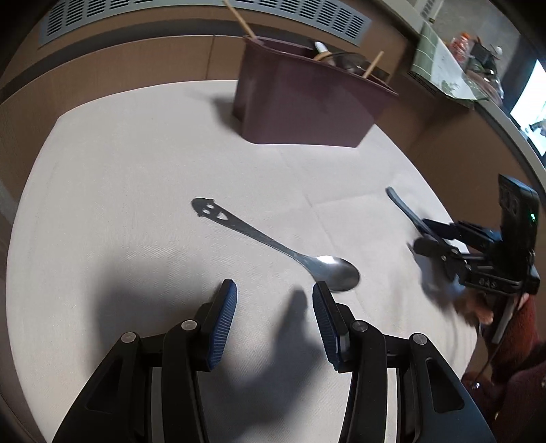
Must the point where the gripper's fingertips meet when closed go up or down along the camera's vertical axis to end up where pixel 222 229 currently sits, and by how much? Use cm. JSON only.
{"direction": "up", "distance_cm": 3.5}

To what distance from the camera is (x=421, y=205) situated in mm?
254

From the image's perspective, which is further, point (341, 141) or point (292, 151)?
point (341, 141)

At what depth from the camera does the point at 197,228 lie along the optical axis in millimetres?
141

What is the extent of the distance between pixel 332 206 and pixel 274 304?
10.7 centimetres

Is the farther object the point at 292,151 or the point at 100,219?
the point at 292,151

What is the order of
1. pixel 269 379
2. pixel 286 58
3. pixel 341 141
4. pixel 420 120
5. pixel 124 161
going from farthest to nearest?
pixel 420 120
pixel 341 141
pixel 124 161
pixel 286 58
pixel 269 379

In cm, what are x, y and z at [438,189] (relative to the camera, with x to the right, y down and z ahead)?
(69.4, -17.5, 67.0)

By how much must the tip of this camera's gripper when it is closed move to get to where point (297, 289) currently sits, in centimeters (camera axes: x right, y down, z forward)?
(1.6, 0.5, 0.7)

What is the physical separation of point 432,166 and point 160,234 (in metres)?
0.963

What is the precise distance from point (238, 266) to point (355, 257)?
97mm

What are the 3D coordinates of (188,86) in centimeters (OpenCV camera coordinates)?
(-13.4, -22.7, 25.3)

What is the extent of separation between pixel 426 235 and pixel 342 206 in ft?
0.436

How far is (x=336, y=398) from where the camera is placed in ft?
0.331

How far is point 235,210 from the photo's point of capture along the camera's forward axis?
0.518 ft

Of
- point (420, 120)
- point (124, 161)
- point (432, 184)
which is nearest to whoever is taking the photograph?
point (124, 161)

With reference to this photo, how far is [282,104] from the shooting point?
0.172m

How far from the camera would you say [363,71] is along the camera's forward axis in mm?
217

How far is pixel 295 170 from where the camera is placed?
20.3 centimetres

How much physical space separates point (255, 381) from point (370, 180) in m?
0.243

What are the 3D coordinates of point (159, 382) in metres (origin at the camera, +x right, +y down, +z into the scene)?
(-0.064, 0.085, 0.082)

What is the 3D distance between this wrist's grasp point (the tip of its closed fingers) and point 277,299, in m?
0.010

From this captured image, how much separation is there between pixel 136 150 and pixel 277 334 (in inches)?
7.96

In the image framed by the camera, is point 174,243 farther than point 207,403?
Yes

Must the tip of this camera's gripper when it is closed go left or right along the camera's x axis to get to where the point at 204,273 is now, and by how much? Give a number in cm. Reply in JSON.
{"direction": "left", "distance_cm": 4.3}

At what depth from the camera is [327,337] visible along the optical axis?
0.081m

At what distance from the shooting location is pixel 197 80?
269 mm
